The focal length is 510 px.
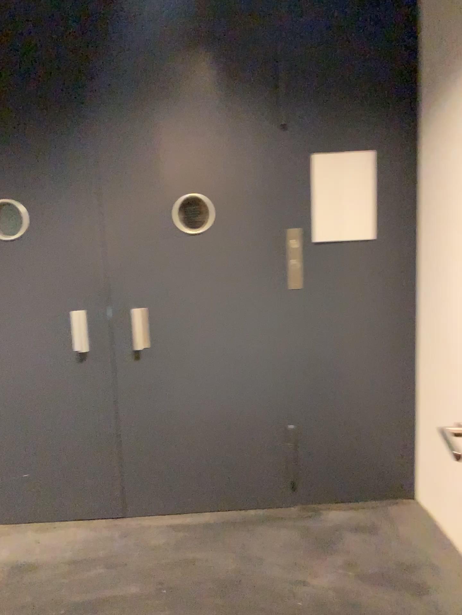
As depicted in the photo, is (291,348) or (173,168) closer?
(173,168)

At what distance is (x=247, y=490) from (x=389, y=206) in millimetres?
1536

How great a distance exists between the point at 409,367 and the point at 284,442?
2.34 feet

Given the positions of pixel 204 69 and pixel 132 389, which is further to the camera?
pixel 132 389

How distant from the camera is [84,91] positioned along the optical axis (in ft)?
7.25

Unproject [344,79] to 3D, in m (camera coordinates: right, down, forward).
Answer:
(0.49, -0.99, 2.23)

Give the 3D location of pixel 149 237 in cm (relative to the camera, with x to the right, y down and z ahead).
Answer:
(-38, -31, 234)

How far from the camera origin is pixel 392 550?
214 cm

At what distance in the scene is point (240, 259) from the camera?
2373 mm

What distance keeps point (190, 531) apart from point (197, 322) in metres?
0.97

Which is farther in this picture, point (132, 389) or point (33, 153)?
point (132, 389)

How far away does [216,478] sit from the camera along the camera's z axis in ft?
8.36

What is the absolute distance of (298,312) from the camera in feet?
7.97

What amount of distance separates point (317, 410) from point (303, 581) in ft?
2.50

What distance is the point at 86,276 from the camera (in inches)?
92.3

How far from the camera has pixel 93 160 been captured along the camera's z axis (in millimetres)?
2268

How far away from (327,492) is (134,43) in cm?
228

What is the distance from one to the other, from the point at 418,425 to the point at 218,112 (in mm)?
1750

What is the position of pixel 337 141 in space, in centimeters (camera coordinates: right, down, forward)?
(47, -73, 228)

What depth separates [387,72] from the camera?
2.23m

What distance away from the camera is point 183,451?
2.51 metres
